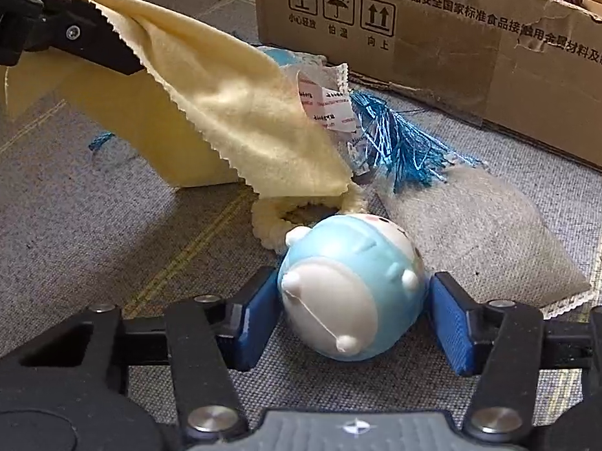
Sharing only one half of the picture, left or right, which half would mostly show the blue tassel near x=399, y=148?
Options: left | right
right
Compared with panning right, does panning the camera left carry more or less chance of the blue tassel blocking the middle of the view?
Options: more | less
less
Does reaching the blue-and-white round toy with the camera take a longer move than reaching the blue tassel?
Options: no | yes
no
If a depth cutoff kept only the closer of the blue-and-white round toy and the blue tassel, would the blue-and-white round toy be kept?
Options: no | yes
yes
